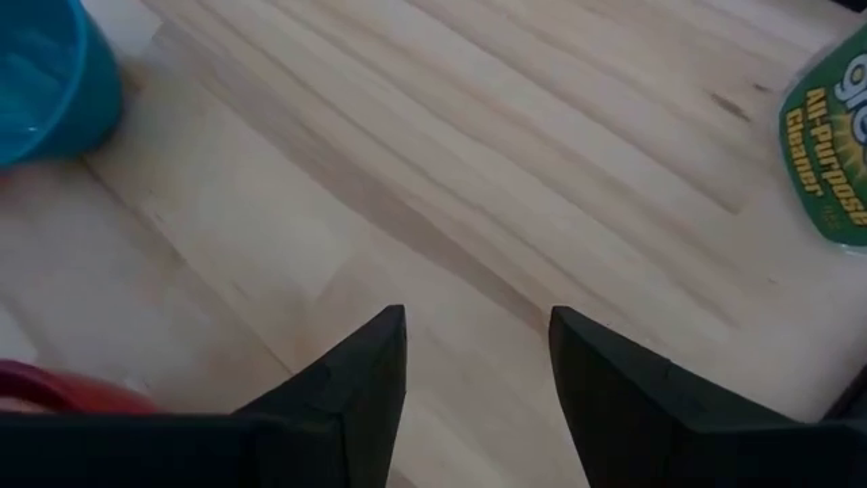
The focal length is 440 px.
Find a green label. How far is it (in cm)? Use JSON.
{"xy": [822, 114], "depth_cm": 20.7}
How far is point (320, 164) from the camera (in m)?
0.32
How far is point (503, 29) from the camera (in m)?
0.30
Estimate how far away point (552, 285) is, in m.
0.27
